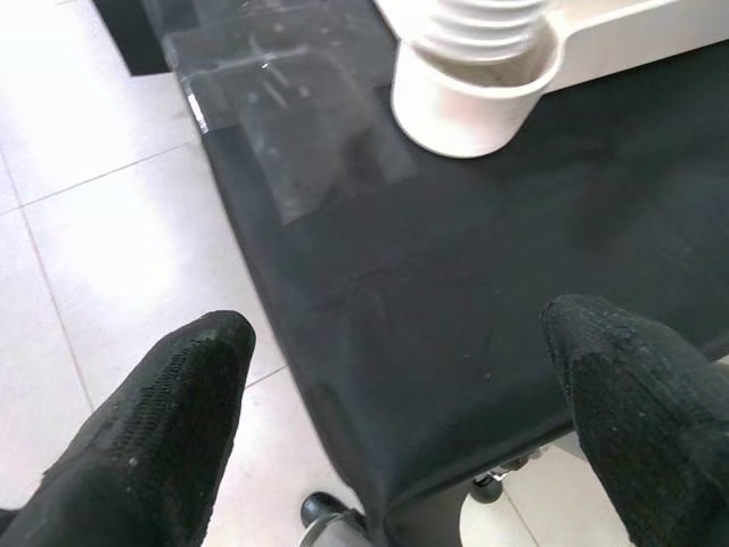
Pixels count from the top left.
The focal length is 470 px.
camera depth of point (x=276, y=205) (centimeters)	20.4
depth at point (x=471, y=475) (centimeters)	16.7
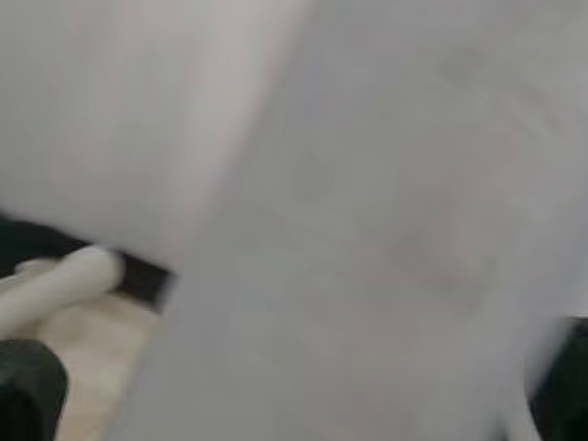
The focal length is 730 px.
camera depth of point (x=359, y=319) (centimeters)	6.5
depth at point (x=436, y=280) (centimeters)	6.5
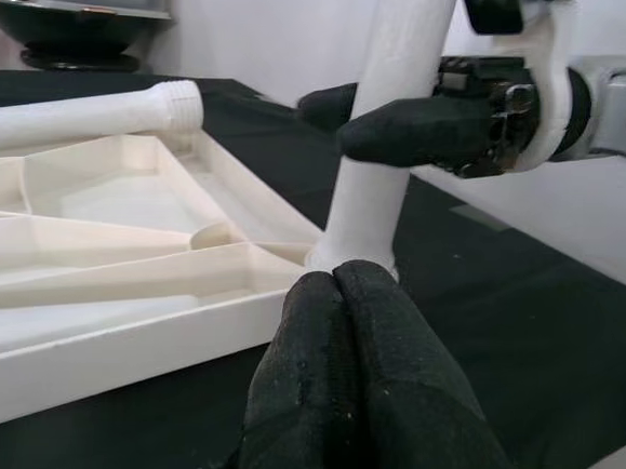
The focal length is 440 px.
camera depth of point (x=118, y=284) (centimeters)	23.8
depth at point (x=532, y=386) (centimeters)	26.5
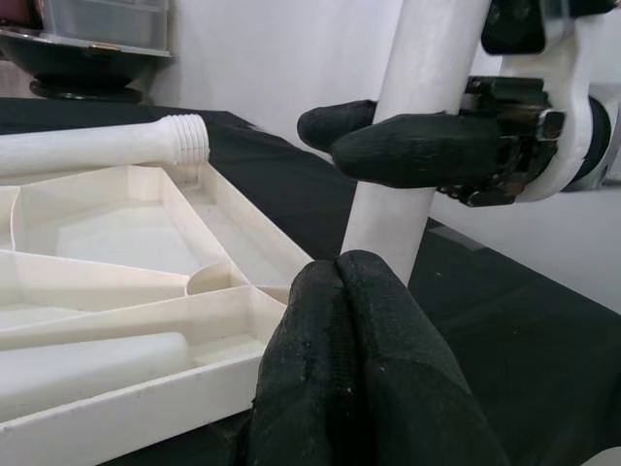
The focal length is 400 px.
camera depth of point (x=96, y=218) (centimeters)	32.0
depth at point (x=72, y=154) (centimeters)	32.4
